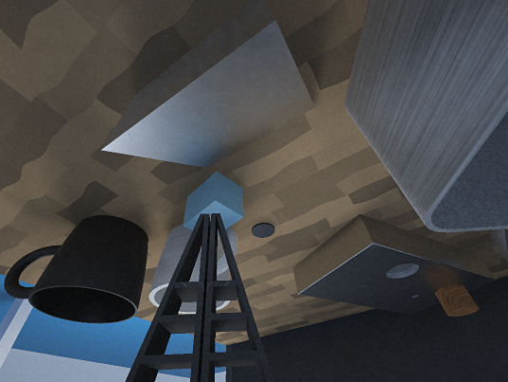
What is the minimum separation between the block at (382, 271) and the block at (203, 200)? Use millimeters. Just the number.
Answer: 128
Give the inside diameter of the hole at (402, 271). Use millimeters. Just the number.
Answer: 34
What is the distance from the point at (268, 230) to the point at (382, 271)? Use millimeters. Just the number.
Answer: 136
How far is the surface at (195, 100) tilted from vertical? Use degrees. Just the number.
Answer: 51
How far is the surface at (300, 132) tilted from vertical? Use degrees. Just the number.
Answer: 90
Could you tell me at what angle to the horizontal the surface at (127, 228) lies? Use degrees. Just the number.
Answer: 81
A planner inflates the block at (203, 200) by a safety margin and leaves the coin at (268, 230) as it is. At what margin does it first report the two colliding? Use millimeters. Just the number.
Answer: 49
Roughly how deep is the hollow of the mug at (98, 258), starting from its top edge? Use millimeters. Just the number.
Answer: 72
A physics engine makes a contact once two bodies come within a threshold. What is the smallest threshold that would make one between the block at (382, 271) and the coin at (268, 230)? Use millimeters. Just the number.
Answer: 67
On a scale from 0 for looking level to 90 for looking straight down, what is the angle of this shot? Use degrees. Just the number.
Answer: 45
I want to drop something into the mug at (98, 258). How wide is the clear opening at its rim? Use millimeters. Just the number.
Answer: 82
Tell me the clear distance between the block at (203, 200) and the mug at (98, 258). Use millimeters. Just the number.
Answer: 66
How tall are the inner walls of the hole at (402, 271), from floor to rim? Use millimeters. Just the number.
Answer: 7
